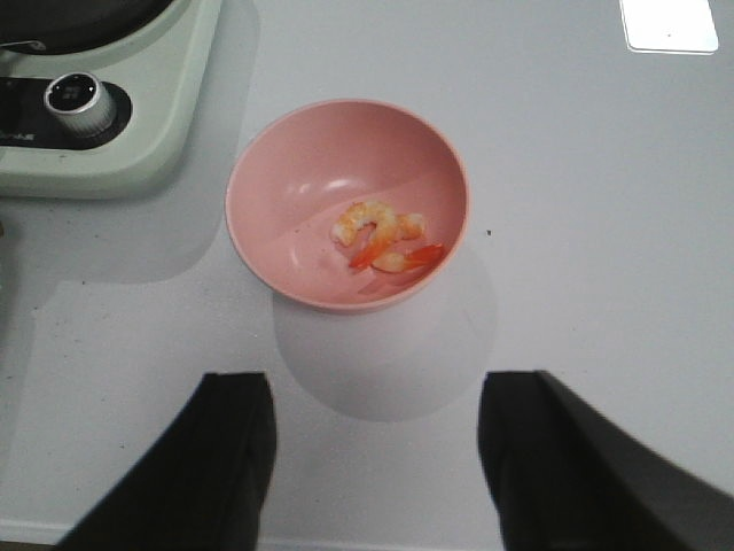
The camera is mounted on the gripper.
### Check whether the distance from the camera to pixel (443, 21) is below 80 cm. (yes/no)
Yes

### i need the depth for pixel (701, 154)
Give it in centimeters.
38.9 cm

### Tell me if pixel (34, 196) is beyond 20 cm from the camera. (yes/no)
Yes

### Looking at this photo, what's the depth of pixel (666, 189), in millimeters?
377 mm

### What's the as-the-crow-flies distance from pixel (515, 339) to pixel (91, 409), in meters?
0.247 m

